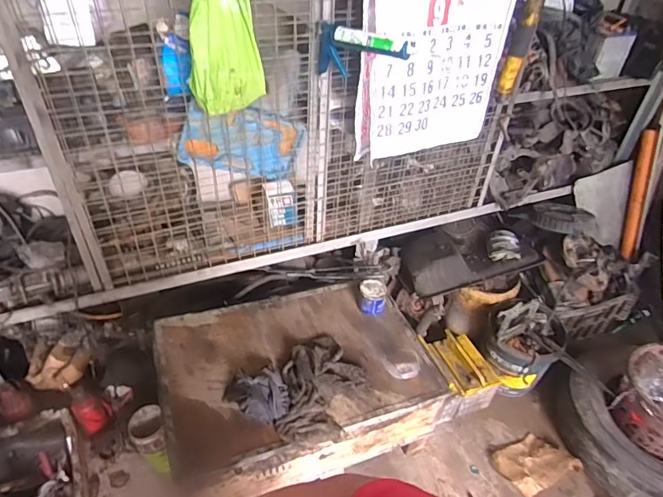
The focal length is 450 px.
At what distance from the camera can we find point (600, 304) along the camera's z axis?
82.58 inches

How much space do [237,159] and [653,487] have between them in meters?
1.787

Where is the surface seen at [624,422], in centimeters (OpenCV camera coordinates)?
(110.0, 65.4, 170.6)

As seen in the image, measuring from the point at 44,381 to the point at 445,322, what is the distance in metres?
1.639

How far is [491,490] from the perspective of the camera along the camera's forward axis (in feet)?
5.382

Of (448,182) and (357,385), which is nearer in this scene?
(357,385)

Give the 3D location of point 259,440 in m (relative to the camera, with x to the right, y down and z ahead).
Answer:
(-0.204, 0.540, 1.282)

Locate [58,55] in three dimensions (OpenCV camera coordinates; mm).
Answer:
(-823, -583, 1371)

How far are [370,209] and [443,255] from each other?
0.356 metres

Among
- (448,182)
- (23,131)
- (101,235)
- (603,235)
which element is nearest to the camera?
(23,131)

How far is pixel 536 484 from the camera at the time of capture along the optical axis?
5.298 ft

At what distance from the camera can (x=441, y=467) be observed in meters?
1.695

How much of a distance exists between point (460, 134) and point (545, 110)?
56.0 cm

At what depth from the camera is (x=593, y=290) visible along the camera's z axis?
1.963 m

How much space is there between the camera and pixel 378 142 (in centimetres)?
149.3

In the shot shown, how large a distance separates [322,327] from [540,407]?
3.321 feet

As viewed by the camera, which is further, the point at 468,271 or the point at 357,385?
the point at 468,271

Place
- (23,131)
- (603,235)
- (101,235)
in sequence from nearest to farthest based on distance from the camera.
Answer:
(23,131) < (101,235) < (603,235)

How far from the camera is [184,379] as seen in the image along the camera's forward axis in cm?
140.8

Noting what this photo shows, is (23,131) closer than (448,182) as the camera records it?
Yes

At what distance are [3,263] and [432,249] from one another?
5.029ft

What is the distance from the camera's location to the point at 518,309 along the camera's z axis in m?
1.829

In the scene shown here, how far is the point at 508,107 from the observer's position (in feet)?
5.488
